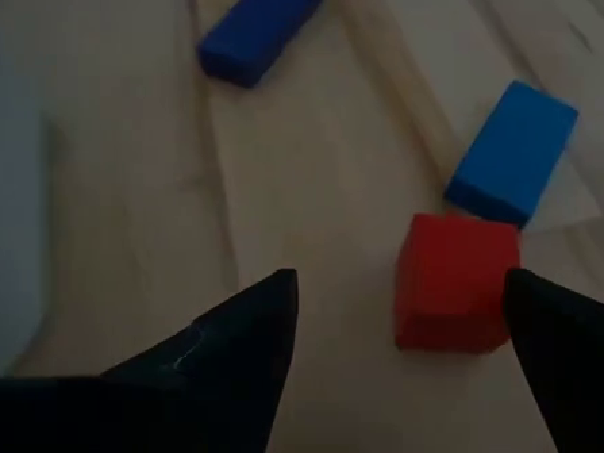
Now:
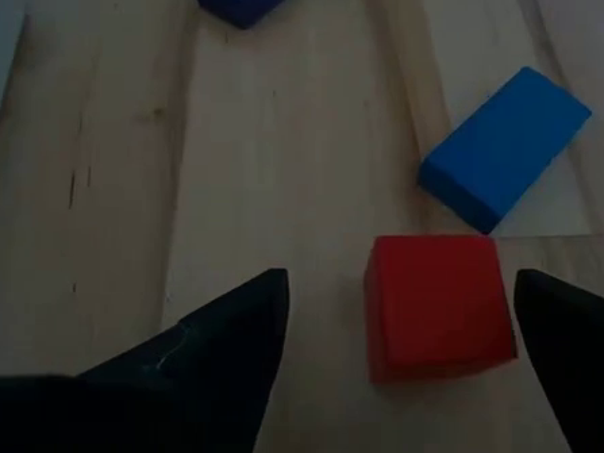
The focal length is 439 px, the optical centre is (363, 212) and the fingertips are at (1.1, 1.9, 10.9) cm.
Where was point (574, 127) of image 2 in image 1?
[568, 128]
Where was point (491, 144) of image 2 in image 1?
[505, 153]
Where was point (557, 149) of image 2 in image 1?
[559, 149]
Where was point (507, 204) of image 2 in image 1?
[532, 204]
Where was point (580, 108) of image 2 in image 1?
[568, 110]
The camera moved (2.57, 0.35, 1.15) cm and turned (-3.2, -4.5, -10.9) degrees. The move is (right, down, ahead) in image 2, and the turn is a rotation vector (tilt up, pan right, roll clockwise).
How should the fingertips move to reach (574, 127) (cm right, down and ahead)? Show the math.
Same point in image 1: (568, 128)
Lens distortion: small
With the camera's turn undone = (568, 128) rotated by (3.2, 4.5, 10.9) degrees = (629, 144)
Parallax in x = 629 - 574 = 55 px
Pixels from centre = 629 - 363 = 266 px
Depth = (focal length * move right - pixels from centre * move ahead) / parallax = (439 * 2.57 - 266 * 1.15) / 55 = (1128.23 - 305.9) / 55 = 822.33 / 55 = 15.0 cm
Right of the camera = (x - centre x) * depth / focal length = (574 - 363) * 15.0 / 439 = 7.2 cm
Down from the camera = (y - centre y) * depth / focal length = (127 - 212) * 15.0 / 439 = -2.9 cm
Offset = (right, down, depth) - fingertips = (7.2, -2.9, 15.0) - (1.1, 1.9, 10.9) = (6.1, -4.8, 4.1) cm
Between the fingers? no
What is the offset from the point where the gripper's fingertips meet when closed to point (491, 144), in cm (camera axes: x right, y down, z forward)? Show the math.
Same point in image 1: (505, 153)
Lens distortion: small
With the camera's turn undone = (505, 153) rotated by (3.2, 4.5, 10.9) degrees = (557, 158)
Parallax in x = 557 - 491 = 66 px
Pixels from centre = 557 - 363 = 194 px
Depth = (focal length * move right - pixels from centre * move ahead) / parallax = (439 * 2.57 - 194 * 1.15) / 66 = (1128.23 - 223.1) / 66 = 905.13 / 66 = 13.7 cm
Right of the camera = (x - centre x) * depth / focal length = (491 - 363) * 13.7 / 439 = 4.0 cm
Down from the camera = (y - centre y) * depth / focal length = (144 - 212) * 13.7 / 439 = -2.1 cm
Offset = (right, down, depth) - fingertips = (4.0, -2.1, 13.7) - (1.1, 1.9, 10.9) = (2.9, -4.0, 2.8) cm
Between the fingers? no
